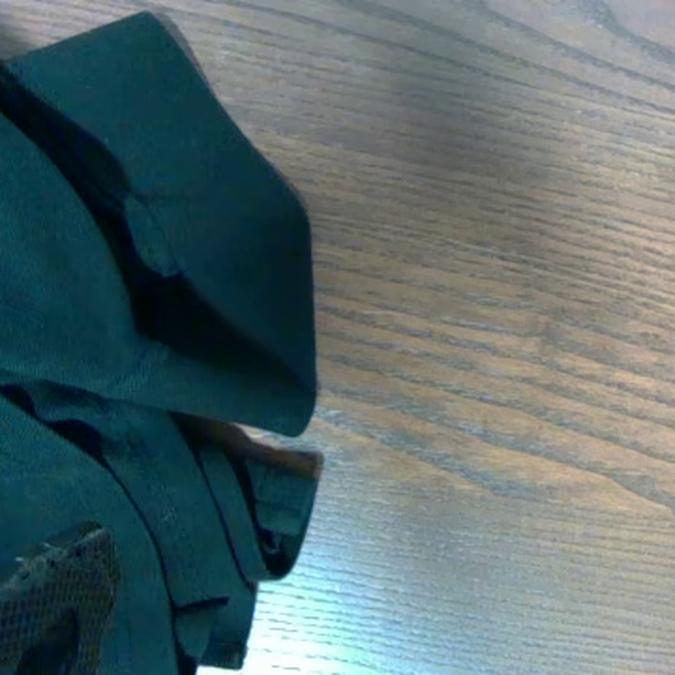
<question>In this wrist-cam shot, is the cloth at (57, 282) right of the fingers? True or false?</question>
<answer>false</answer>
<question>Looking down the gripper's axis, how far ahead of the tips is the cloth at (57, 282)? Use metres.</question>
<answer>0.118 m.</answer>
